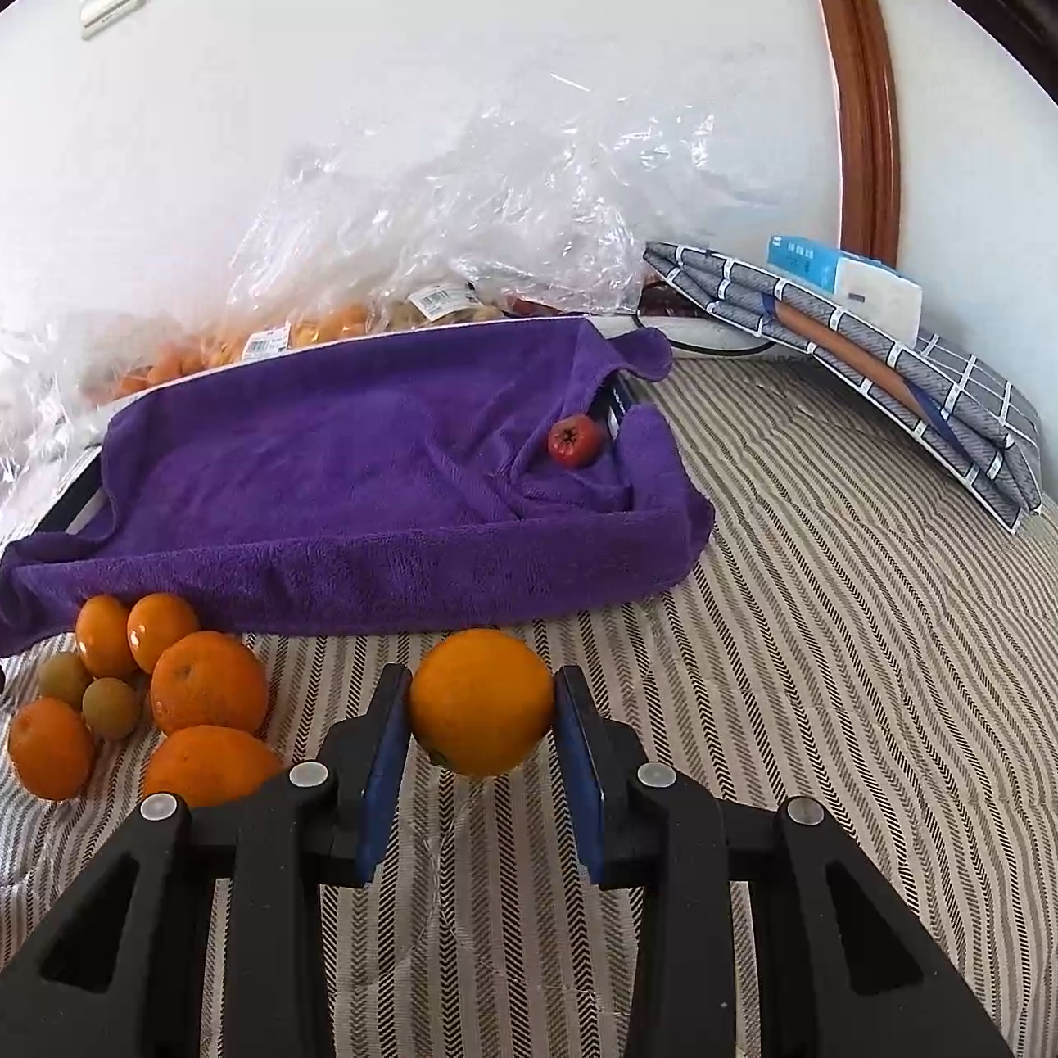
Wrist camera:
> To crop away whatever lies beyond the red fruit at (575, 438), on the side opposite the large orange at (210, 679), which edge of the image would you trim, right or left?
right
> To widen the gap between the red fruit at (575, 438) and the large orange at (210, 679) by moving only the large orange at (210, 679), should it be shoved left or right in the image?
left
> With x growing to the right, is centre_x minus the towel at (370, 483)'s x less than zero?
no
